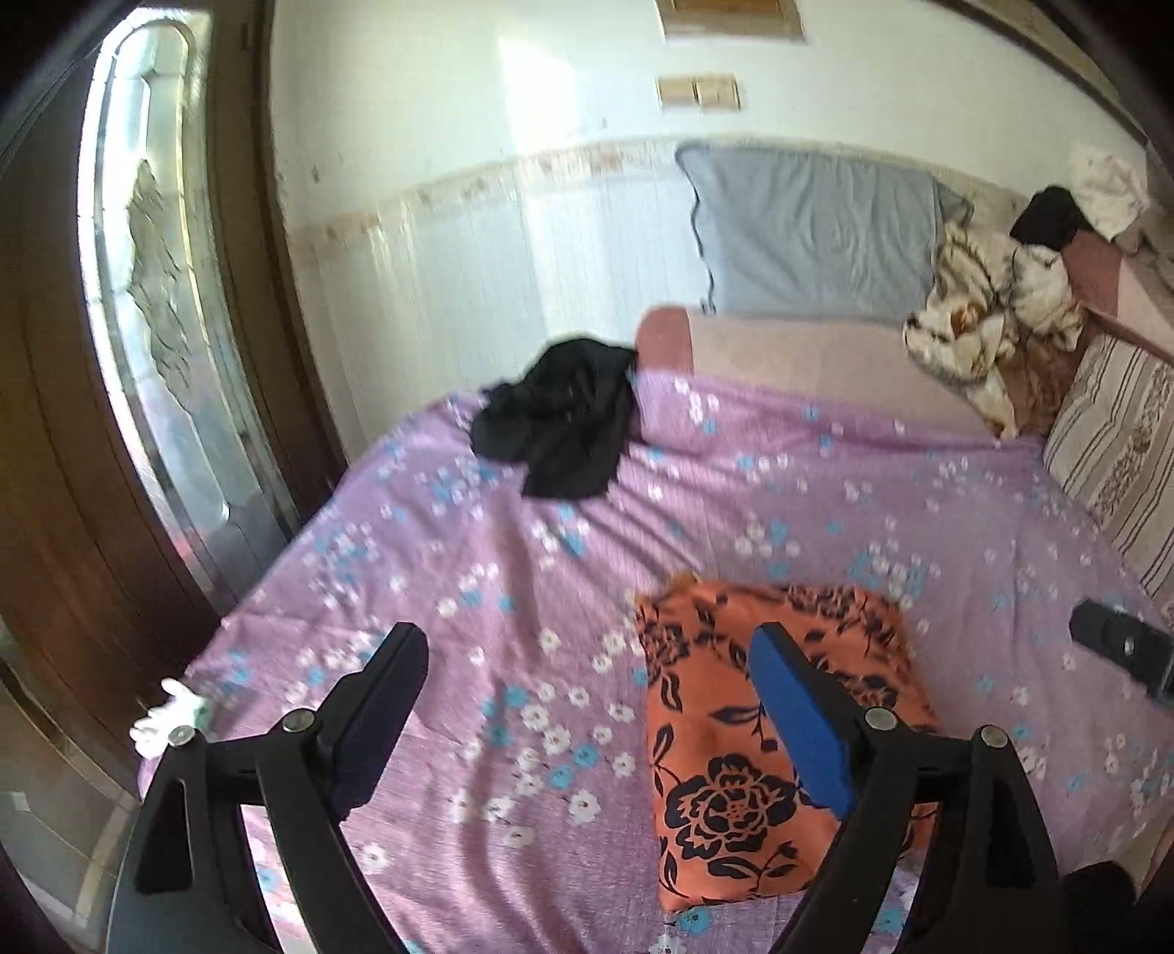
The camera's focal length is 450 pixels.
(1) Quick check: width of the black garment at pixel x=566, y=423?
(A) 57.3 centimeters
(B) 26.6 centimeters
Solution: (B)
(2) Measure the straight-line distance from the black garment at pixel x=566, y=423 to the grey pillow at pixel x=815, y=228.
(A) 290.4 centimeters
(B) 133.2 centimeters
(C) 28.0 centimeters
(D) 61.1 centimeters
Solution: (D)
